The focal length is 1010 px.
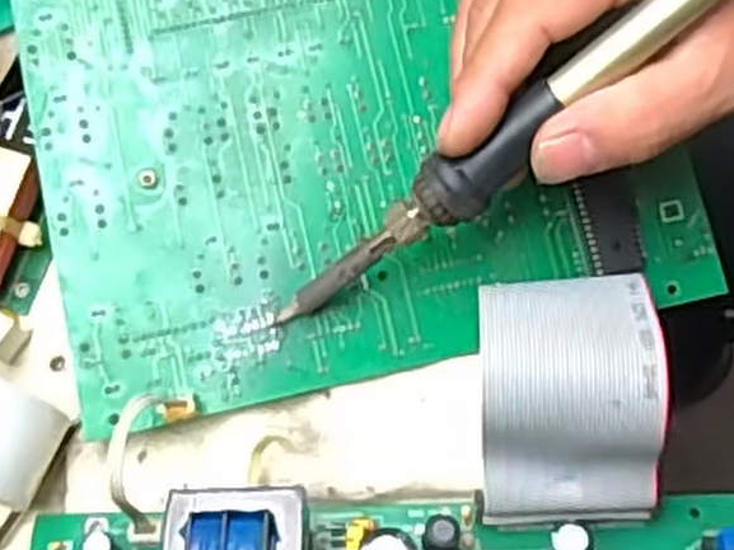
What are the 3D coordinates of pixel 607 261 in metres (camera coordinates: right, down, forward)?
(0.081, -0.005, 0.341)

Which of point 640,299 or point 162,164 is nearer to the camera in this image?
point 640,299

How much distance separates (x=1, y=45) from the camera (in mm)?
347

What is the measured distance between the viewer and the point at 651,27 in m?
0.28

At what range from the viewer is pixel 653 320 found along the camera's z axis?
0.962 ft

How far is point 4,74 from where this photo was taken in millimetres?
348

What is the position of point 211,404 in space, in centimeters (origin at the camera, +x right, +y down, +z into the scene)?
(-5.0, 4.1, 33.2)

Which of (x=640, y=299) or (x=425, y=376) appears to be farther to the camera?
(x=425, y=376)

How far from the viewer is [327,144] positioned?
34.4 cm

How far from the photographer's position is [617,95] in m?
0.28

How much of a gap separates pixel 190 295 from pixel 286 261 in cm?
3.4

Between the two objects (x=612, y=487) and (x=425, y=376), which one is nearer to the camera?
(x=612, y=487)

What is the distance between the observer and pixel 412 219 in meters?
0.31

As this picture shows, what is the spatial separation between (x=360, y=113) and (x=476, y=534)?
143 millimetres

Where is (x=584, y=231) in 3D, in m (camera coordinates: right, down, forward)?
(0.074, -0.015, 0.344)

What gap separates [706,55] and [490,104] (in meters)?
0.06

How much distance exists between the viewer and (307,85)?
345 mm

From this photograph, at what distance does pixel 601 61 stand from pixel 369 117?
0.09 m

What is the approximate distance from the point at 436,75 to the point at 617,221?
0.08 metres

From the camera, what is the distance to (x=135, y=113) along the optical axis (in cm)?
34.1

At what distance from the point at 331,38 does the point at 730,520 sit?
0.669ft
